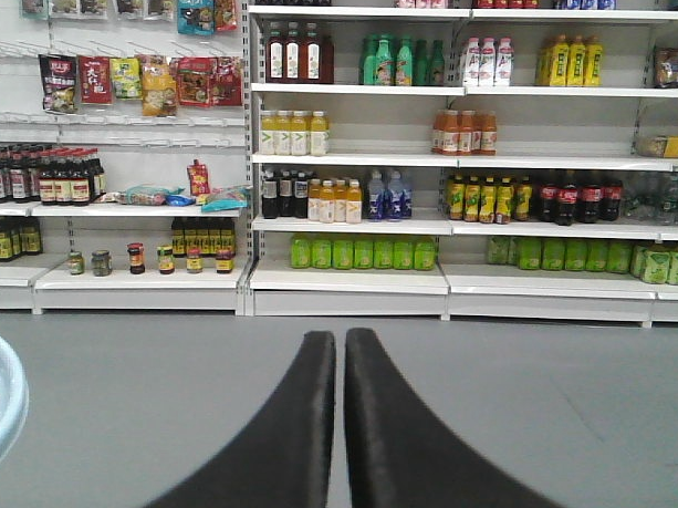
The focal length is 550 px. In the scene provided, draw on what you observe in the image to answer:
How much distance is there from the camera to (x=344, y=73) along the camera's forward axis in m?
2.309

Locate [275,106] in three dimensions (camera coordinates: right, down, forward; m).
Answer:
(-0.272, -0.631, 2.321)

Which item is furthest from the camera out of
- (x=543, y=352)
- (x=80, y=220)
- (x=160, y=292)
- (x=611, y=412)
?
(x=80, y=220)

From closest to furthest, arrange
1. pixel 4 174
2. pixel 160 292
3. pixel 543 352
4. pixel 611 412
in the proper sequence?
pixel 611 412 → pixel 543 352 → pixel 160 292 → pixel 4 174

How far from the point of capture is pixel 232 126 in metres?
2.369

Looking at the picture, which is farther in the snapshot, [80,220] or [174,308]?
[80,220]

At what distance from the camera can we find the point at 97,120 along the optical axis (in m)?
2.330

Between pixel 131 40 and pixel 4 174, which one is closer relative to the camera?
pixel 131 40

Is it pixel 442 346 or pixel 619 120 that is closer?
pixel 442 346

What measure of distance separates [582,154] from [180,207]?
5.686 ft

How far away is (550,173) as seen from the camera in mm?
2249

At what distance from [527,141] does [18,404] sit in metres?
2.393

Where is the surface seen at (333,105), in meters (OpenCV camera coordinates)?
(-0.026, -0.648, 2.366)

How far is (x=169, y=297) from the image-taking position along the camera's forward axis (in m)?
2.265

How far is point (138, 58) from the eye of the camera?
88.82 inches

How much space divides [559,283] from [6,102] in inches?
108.24

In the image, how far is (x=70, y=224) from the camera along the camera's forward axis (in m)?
2.763

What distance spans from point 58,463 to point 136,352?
0.580 metres

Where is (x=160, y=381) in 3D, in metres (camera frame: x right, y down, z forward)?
(-0.590, 0.421, 1.834)

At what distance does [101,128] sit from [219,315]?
0.966 meters

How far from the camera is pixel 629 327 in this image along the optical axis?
2265 millimetres

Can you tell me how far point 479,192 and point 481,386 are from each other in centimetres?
77.9

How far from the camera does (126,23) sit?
2246 mm
